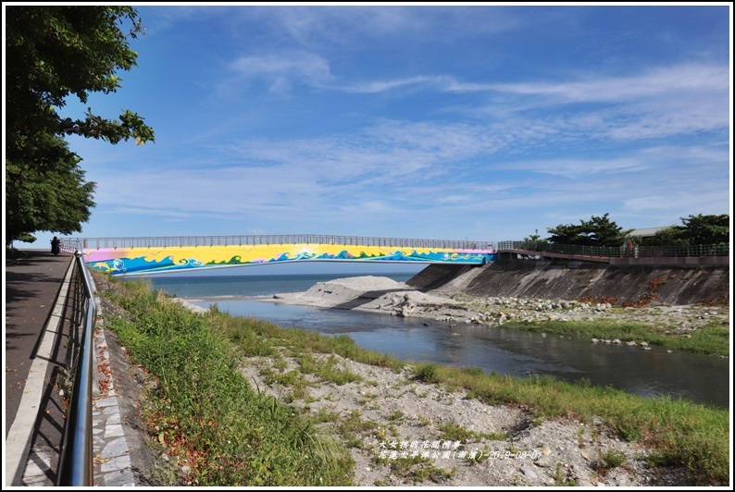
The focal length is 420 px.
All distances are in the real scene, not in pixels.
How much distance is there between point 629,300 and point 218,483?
44.1 metres

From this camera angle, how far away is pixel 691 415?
39.3 ft

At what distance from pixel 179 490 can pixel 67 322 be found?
360 inches

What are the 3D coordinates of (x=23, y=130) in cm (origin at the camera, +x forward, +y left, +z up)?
(1039, 860, 288)

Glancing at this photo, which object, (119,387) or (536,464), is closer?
(119,387)

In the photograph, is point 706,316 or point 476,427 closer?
point 476,427

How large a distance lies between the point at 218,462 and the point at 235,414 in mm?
1742

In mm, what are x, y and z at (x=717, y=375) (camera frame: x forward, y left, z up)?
(19750, -16657, -6183)

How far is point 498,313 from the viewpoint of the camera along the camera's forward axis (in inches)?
1606

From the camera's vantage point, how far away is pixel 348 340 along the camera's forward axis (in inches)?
863

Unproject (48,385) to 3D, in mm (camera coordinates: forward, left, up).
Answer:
(6980, 5359, -2341)

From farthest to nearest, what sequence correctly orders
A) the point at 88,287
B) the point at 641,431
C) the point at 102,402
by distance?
the point at 641,431, the point at 88,287, the point at 102,402

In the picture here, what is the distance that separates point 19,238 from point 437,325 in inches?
1636

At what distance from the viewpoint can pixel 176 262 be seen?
40.2 m

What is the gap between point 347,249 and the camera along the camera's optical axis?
175ft

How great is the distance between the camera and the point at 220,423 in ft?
23.3

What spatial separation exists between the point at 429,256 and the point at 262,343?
4373 centimetres

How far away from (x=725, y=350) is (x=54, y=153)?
108ft

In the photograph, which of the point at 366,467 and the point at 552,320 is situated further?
the point at 552,320

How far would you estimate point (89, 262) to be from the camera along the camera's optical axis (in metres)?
35.9

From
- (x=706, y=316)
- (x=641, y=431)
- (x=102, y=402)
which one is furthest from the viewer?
(x=706, y=316)

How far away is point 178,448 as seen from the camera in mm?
6426

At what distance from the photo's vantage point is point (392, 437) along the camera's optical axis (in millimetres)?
10812
